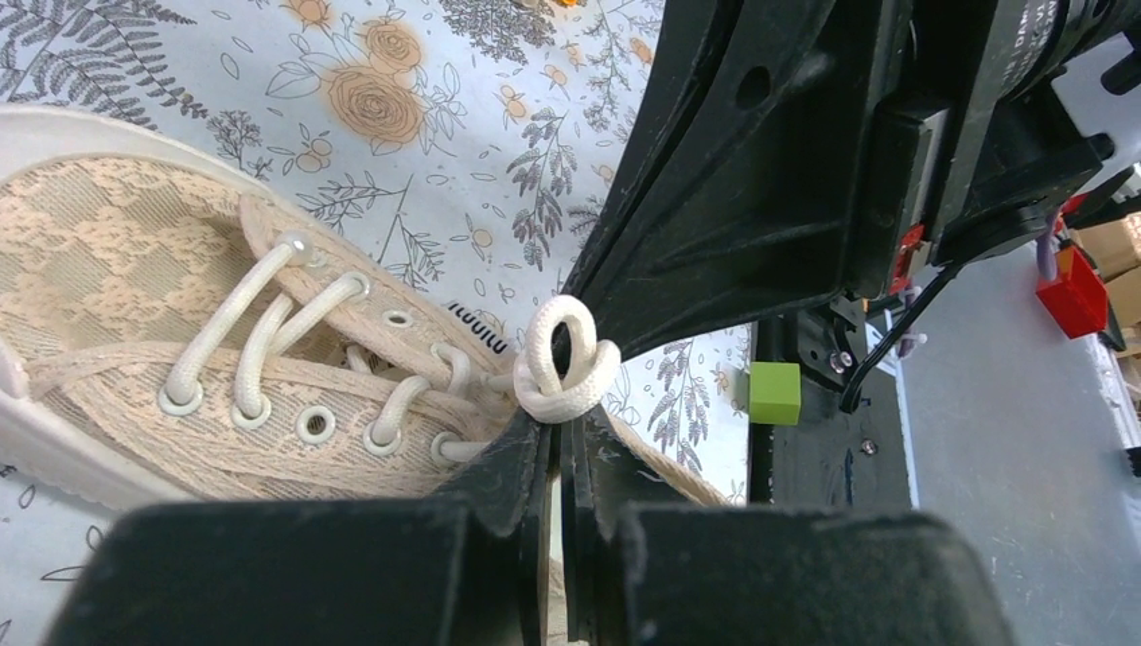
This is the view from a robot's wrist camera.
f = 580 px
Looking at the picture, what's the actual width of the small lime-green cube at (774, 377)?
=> It's about 0.025 m across.
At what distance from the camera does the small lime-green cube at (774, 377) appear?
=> 0.308 m from the camera.
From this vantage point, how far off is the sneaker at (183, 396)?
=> 0.130 m, roughly.
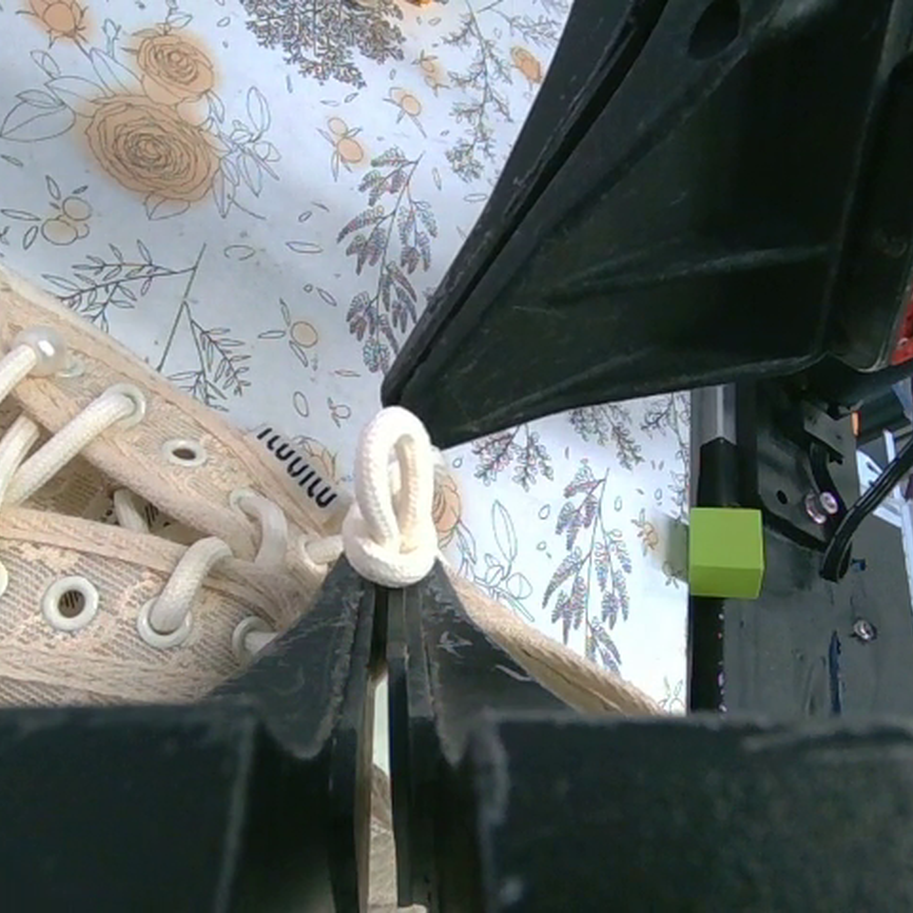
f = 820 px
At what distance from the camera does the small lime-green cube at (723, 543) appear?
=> 0.300 m from the camera.
